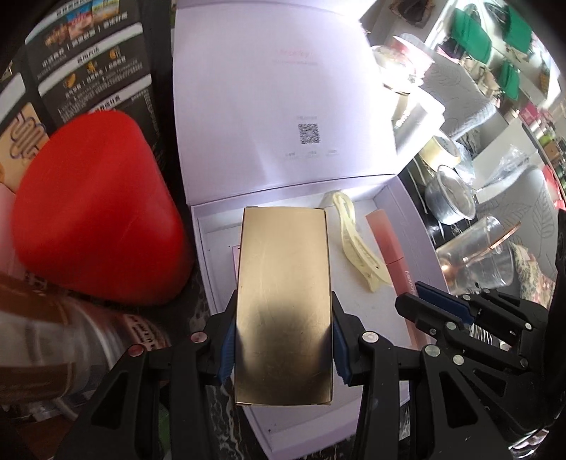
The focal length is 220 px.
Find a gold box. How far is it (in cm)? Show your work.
Location: (284, 293)
Endpoints: (236, 306), (331, 306)
Apparent span = 331 - 236 = 95 px
Actual span: about 4.4 cm
Depth = focal length * actual span / apparent span = 220 * 4.4 / 95 = 10.2 cm
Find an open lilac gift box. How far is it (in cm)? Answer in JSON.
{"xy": [410, 219], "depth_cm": 21.7}
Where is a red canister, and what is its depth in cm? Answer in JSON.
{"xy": [95, 219], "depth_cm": 6.3}
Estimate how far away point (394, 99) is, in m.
0.208
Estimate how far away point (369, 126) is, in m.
0.193
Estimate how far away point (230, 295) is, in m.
0.195
